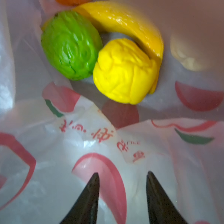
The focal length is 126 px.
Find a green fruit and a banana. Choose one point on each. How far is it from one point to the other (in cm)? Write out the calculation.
Green fruit: at (70, 46), depth: about 13.0 cm
Banana: at (128, 21), depth: about 15.5 cm
Gap across the image: about 7.3 cm
Depth gap = 15.5 - 13.0 = 2.5 cm
Straight-line distance = sqrt(gap across the image^2 + depth gap^2) = sqrt(7.3^2 + 2.5^2) = 7.7 cm
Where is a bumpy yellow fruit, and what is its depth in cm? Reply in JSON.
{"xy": [118, 63], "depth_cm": 12.1}
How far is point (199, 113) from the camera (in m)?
0.166
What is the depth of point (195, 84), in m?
0.167
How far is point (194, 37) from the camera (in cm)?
16.7
